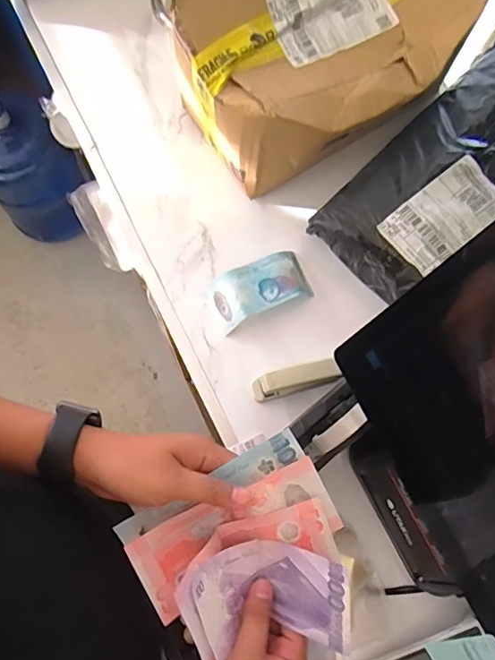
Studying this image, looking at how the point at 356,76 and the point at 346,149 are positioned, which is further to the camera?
the point at 346,149

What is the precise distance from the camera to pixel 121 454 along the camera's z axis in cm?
36.0

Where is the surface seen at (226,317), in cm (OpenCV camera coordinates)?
(-2.8, -1.2, 64.9)

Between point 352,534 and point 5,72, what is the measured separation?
146.1cm

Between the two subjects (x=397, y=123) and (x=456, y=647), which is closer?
(x=456, y=647)

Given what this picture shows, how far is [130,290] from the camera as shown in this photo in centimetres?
148.8

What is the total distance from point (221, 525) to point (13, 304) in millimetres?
1334

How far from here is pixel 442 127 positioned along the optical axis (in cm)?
67.0

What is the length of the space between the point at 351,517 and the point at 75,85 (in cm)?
70.6

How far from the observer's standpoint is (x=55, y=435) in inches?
14.23

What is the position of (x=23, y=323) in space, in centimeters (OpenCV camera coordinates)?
(-66.8, -1.2, 148.2)

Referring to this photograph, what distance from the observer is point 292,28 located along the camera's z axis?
2.060 feet

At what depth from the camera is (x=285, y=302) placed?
2.115 feet

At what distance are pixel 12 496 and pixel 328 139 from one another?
0.516 m

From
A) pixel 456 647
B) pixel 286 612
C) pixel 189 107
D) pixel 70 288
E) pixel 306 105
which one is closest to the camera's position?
pixel 286 612

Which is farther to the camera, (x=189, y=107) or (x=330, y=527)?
(x=189, y=107)

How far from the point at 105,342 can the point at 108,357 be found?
0.152 feet

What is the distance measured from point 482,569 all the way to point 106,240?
1.040 meters

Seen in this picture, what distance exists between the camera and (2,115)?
118.0 cm

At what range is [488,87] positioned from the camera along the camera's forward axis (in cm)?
68.8

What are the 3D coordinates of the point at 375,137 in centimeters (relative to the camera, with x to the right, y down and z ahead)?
(17.6, -26.2, 74.5)

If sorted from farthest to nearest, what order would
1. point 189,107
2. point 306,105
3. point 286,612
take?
point 189,107, point 306,105, point 286,612

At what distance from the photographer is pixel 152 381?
1.465 metres
